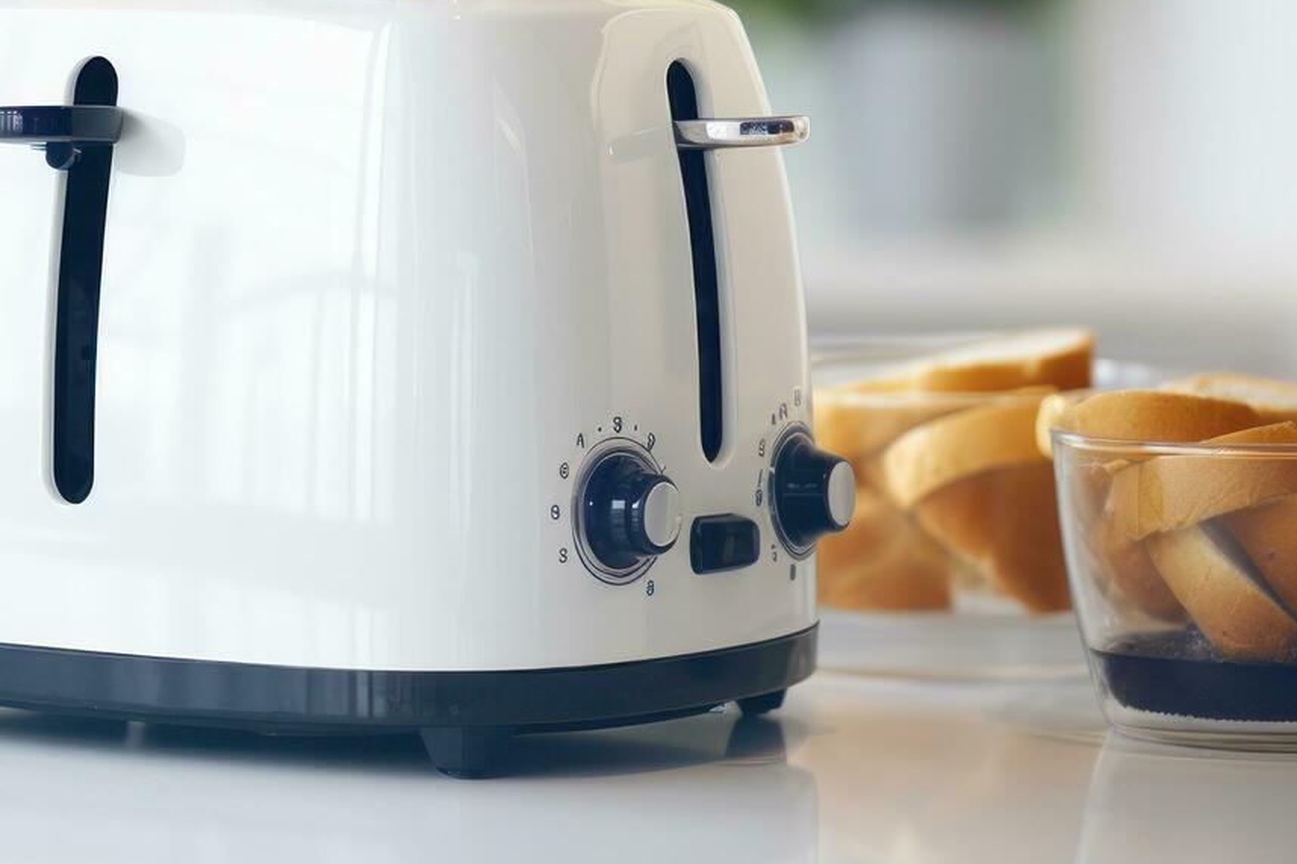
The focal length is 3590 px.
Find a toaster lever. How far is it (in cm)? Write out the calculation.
Position in the image: (742, 130)
Opposite edges: (674, 135), (811, 129)
Span in the image = sqrt((811 - 674)^2 + (135 - 129)^2) = 137 px
True span: about 3.4 cm
Depth = focal length * true span / span in the image = 3590 * 3.4 / 137 = 89.1 cm
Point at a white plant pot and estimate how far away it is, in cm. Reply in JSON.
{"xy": [943, 112], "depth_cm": 231.0}
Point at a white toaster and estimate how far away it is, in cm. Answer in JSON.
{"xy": [312, 357], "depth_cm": 86.2}
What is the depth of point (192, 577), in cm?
87.1
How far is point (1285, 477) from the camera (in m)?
0.878
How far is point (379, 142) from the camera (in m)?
0.863
